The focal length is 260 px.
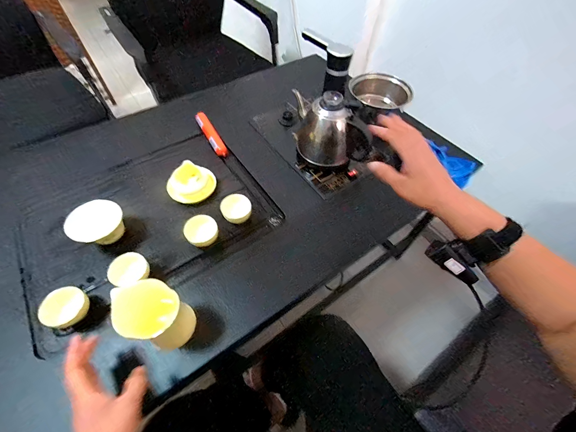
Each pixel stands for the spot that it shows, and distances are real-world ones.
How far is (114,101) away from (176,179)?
1527 millimetres

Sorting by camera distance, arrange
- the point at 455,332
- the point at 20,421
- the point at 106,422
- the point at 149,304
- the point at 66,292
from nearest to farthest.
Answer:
1. the point at 106,422
2. the point at 149,304
3. the point at 66,292
4. the point at 20,421
5. the point at 455,332

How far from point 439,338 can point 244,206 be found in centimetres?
88.6

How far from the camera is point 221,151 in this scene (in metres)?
0.660

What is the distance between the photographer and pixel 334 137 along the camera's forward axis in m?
0.609

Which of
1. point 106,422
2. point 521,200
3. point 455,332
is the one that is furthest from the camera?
point 455,332

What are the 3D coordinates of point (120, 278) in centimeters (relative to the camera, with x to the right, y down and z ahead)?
(-27.6, 10.3, 44.1)

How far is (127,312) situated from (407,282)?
3.065 ft

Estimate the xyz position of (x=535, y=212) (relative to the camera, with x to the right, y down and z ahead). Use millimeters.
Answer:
(701, -11, 736)

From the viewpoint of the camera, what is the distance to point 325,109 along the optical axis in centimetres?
57.0

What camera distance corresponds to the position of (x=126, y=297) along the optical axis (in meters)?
0.360

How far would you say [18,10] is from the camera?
90.9cm

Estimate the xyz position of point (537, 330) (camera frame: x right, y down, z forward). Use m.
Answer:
(0.318, 0.145, 0.332)

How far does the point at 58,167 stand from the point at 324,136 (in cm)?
75.7

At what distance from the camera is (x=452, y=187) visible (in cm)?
34.9

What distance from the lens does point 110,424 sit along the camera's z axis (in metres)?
0.297

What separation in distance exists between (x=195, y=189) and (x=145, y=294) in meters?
0.262

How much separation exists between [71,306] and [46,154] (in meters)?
0.626

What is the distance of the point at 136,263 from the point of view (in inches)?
18.13

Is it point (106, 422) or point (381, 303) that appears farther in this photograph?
point (381, 303)

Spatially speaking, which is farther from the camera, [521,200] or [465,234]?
[521,200]

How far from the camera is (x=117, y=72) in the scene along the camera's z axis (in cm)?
174.1

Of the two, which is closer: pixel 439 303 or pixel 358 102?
pixel 358 102
